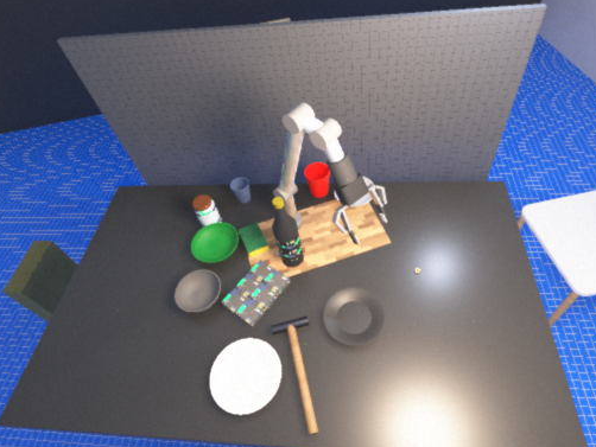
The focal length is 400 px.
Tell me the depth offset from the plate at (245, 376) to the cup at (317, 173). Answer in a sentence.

The cup at (317, 173) sits 13.9 in further back.

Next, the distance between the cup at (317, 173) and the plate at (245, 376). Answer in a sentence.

That's roughly 29.2 in.

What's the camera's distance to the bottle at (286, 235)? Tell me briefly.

About 46.4 in from the camera.

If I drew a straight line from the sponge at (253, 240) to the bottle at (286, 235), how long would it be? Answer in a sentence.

That's roughly 9.0 in.

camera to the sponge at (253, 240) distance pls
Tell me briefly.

54.0 in or so.

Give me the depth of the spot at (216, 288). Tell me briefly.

51.2 in from the camera.

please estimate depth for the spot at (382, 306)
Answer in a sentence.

The depth is 46.5 in.

